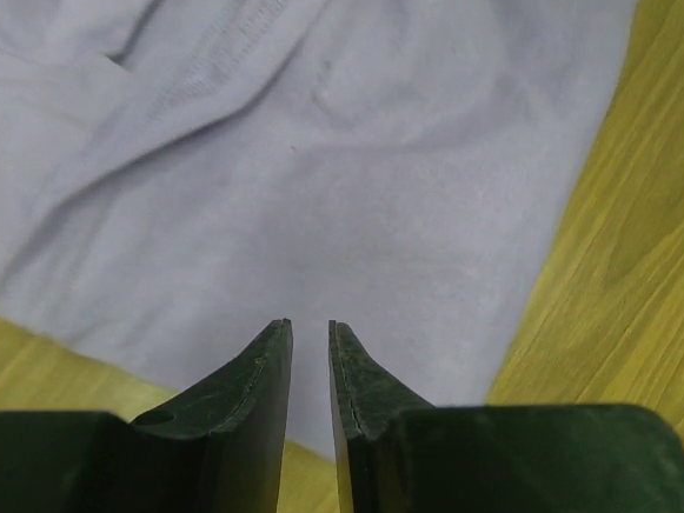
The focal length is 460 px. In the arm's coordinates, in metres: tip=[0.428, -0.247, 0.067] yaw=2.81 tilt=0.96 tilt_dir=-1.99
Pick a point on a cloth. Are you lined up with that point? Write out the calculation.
Cloth: at (188, 167)
Spot straight below the gripper: (299, 324)
Gap right in the picture ≈ -0.047 m
Gap up in the picture ≈ 0.065 m
Picture right, in the arm's axes = (cos(yaw), sin(yaw)) = (cos(2.81), sin(2.81)) = (-0.946, 0.326)
Picture up, in the arm's axes = (-sin(yaw), cos(yaw)) = (-0.326, -0.946)
Move = gap right × picture right + gap up × picture up = -0.047 × (-0.946, 0.326) + 0.065 × (-0.326, -0.946) = (0.023, -0.077) m
Goal = tip + move = (0.428, -0.247) + (0.023, -0.077) = (0.451, -0.324) m
Distance to move = √(0.023² + (-0.077)²) = 0.080 m
Lined up (within 0.02 m)? 0.080 ≥ 0.02, so no
